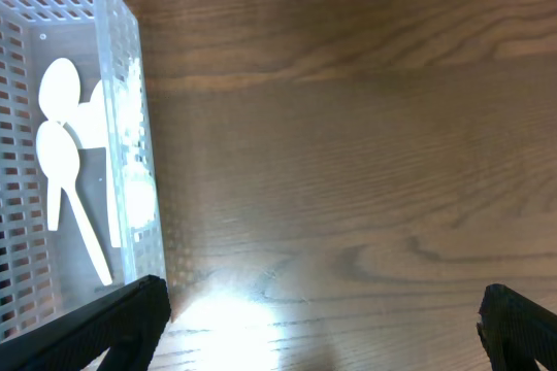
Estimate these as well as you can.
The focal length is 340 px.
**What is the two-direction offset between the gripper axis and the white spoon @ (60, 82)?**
The gripper should go 25.7 centimeters to the left and 2.7 centimeters up.

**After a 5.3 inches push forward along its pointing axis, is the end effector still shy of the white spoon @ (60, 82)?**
Yes

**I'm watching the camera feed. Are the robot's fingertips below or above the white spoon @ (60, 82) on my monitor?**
In the photo, the robot's fingertips are below the white spoon @ (60, 82).

